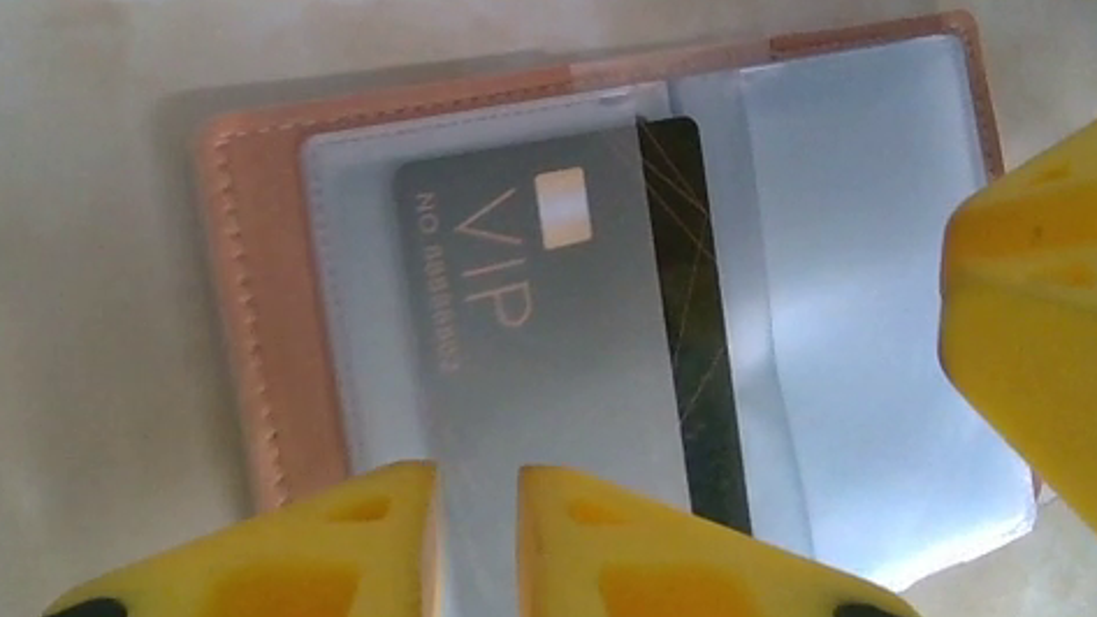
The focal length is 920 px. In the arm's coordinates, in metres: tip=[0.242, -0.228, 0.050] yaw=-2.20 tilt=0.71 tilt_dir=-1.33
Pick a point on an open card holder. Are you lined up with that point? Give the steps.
Open card holder: pixel (251, 309)
Where the gripper would land if it went straight down: (349, 440)
Gap right in the picture ≈ -0.014 m
Gap up in the picture ≈ 0.018 m
Picture right, in the arm's axes = (cos(yaw), sin(yaw)) = (cos(-2.20), sin(-2.20)) = (-0.589, -0.808)
Picture up, in the arm's axes = (-sin(yaw), cos(yaw)) = (0.808, -0.589)
Move = gap right · picture right + gap up · picture up = -0.014 · (-0.589, -0.808) + 0.018 · (0.808, -0.589) = (0.023, 0.001) m
Goal = tip + move = (0.242, -0.228) + (0.023, 0.001) = (0.265, -0.227) m
Length of the move = √(0.023² + 0.001²) = 0.023 m
Lined up (within 0.02 m)? 0.023 ≥ 0.02, so no
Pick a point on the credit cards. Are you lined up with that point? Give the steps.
Credit cards: pixel (534, 286)
Where the gripper would land if it went straight down: (349, 440)
Gap right in the picture ≈ 0.026 m
Gap up in the picture ≈ 0.021 m
Picture right, in the arm's axes = (cos(yaw), sin(yaw)) = (cos(-2.20), sin(-2.20)) = (-0.589, -0.808)
Picture up, in the arm's axes = (-sin(yaw), cos(yaw)) = (0.808, -0.589)
Move = gap right · picture right + gap up · picture up = 0.026 · (-0.589, -0.808) + 0.021 · (0.808, -0.589) = (0.002, -0.033) m
Goal = tip + move = (0.242, -0.228) + (0.002, -0.033) = (0.244, -0.261) m
Length of the move = √(0.002² + (-0.033)²) = 0.033 m
Lined up (within 0.02 m)? 0.033 ≥ 0.02, so no
